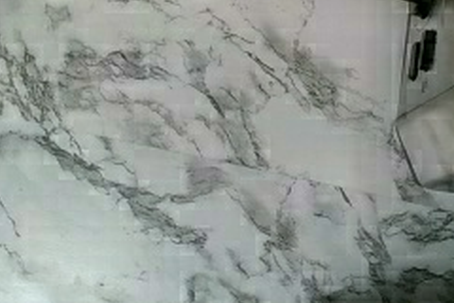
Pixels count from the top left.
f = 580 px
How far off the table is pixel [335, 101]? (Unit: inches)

About 0.0in.

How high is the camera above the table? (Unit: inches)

About 10.7in.

